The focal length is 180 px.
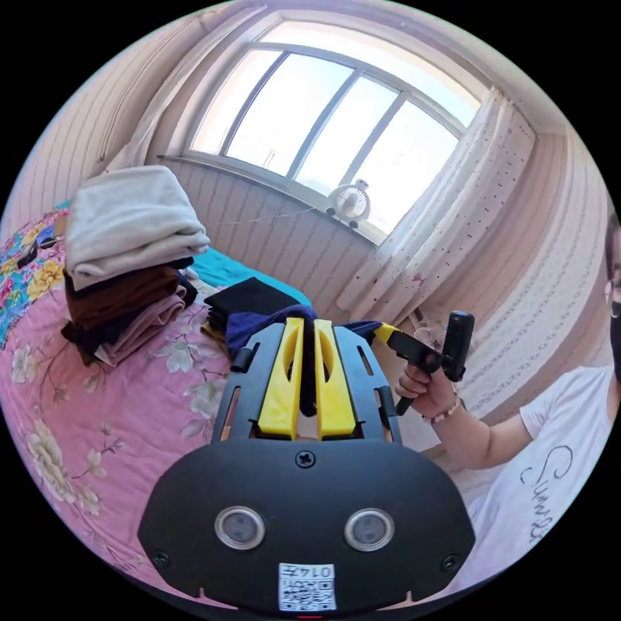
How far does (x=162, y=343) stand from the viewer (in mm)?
385

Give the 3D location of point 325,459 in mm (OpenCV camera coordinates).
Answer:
(4, 44, 46)

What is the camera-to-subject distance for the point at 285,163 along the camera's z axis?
1144mm

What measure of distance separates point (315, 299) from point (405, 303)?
74.6 centimetres

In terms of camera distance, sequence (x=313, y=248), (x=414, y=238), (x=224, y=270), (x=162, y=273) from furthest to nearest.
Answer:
1. (x=313, y=248)
2. (x=414, y=238)
3. (x=224, y=270)
4. (x=162, y=273)

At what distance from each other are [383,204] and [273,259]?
3.192 feet

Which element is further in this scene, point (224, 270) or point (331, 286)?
point (331, 286)

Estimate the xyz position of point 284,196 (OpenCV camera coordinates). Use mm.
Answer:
(-209, -864, 1140)

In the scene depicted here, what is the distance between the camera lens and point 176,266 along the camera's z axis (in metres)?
0.394

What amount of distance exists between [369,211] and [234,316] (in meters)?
1.193

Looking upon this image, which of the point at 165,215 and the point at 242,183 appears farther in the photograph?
the point at 242,183

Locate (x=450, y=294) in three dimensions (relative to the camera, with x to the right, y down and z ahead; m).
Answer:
(1.178, -0.196, 1.292)

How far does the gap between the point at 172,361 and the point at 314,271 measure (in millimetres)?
1232

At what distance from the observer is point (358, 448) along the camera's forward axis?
0.160ft

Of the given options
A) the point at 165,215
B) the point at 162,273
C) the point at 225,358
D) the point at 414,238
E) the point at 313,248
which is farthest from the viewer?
the point at 313,248

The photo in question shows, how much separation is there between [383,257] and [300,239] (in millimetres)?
630

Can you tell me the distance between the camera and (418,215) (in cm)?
102.3

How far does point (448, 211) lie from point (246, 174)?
5.000 feet

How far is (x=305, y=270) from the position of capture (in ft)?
4.744

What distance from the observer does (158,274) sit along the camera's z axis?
333mm

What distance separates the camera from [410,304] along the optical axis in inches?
52.92

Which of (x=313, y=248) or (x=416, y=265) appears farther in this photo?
(x=313, y=248)

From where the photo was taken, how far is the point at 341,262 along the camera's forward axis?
4.520 feet
